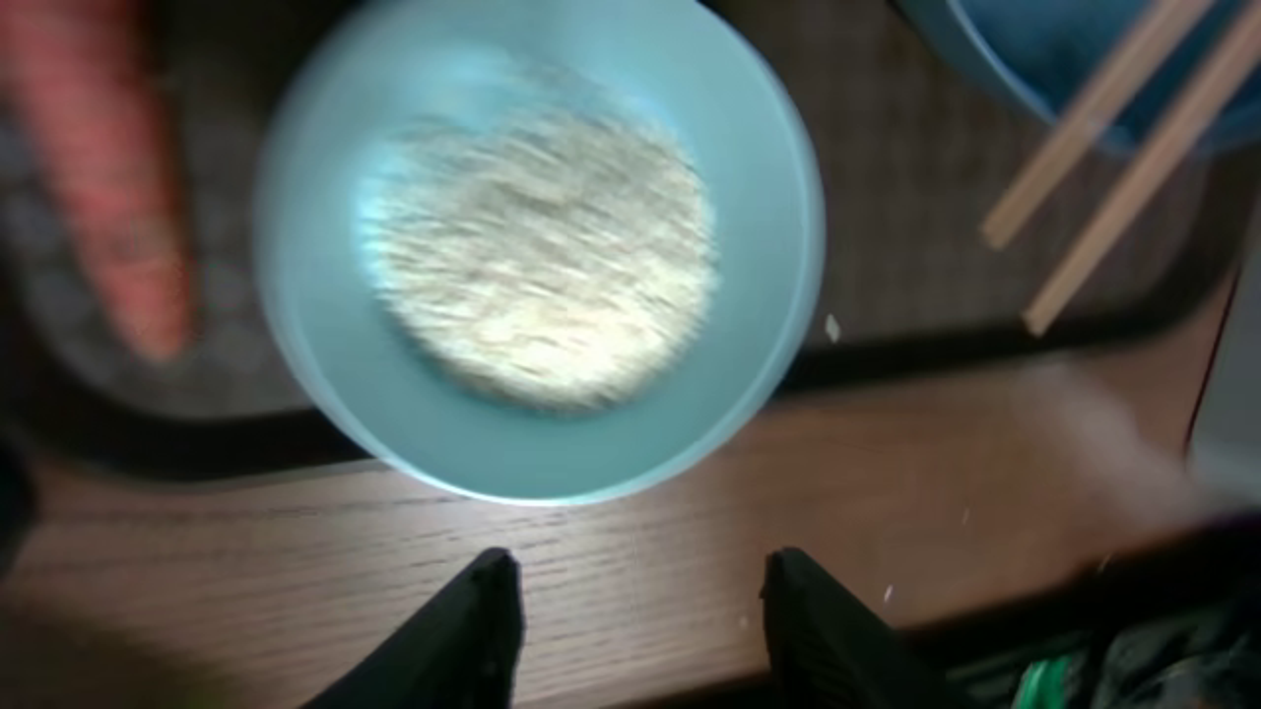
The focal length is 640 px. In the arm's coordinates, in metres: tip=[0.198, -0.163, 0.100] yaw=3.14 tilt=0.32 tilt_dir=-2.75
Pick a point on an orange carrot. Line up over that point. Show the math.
Orange carrot: pixel (89, 109)
Going straight down, the gripper lands at: (537, 374)
Gap right in the picture ≈ -0.090 m
Gap up in the picture ≈ 0.068 m
Picture right, in the arm's axes = (cos(yaw), sin(yaw)) = (cos(3.14), sin(3.14)) = (-1.000, 0.002)
Picture up, in the arm's axes = (-sin(yaw), cos(yaw)) = (-0.002, -1.000)
Move = gap right × picture right + gap up × picture up = -0.090 × (-1.000, 0.002) + 0.068 × (-0.002, -1.000) = (0.090, -0.068) m
New position = tip + move = (0.198, -0.163) + (0.090, -0.068) = (0.288, -0.231) m
Distance to move = √(0.090² + (-0.068)²) = 0.113 m
Lined up before the move (within 0.02 m)? 0.113 ≥ 0.02, so no
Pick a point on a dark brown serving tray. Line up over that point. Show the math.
Dark brown serving tray: pixel (203, 420)
Going straight down, the gripper lands at: (537, 374)
Gap right in the picture ≈ -0.088 m
Gap up in the picture ≈ -0.011 m
Picture right, in the arm's axes = (cos(yaw), sin(yaw)) = (cos(3.14), sin(3.14)) = (-1.000, 0.002)
Picture up, in the arm's axes = (-sin(yaw), cos(yaw)) = (-0.002, -1.000)
Move = gap right × picture right + gap up × picture up = -0.088 × (-1.000, 0.002) + (-0.011) × (-0.002, -1.000) = (0.088, 0.011) m
New position = tip + move = (0.198, -0.163) + (0.088, 0.011) = (0.286, -0.152) m
Distance to move = √(0.088² + 0.011²) = 0.089 m
Lined up before the move (within 0.02 m)? 0.089 ≥ 0.02, so no
